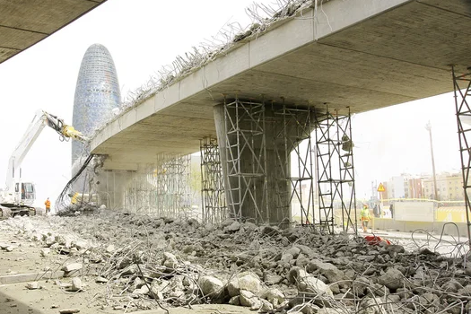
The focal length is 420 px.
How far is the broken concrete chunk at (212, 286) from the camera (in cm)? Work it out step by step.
Edge pixels: (198, 285), (224, 285)
Physical size ≈ 32.5 cm
Apparent size = 224 - 198 = 26 px
Distance = focal length * physical size / apparent size = 420 * 32.5 / 26 = 525.0 cm
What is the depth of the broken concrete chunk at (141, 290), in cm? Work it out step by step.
Edge pixels: (132, 293), (147, 286)
Physical size ≈ 21.3 cm
Apparent size = sqrt((147 - 132)^2 + (293 - 286)^2) = 17 px
Distance = focal length * physical size / apparent size = 420 * 21.3 / 17 = 526.2 cm
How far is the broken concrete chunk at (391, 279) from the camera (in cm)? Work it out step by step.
Edge pixels: (378, 279), (403, 279)
Physical size ≈ 33.5 cm
Apparent size = 403 - 378 = 25 px
Distance = focal length * physical size / apparent size = 420 * 33.5 / 25 = 562.8 cm
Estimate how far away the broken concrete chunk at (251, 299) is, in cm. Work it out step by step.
Edge pixels: (238, 295), (261, 305)
Physical size ≈ 29.6 cm
Apparent size = sqrt((261 - 238)^2 + (305 - 295)^2) = 25 px
Distance = focal length * physical size / apparent size = 420 * 29.6 / 25 = 497.3 cm
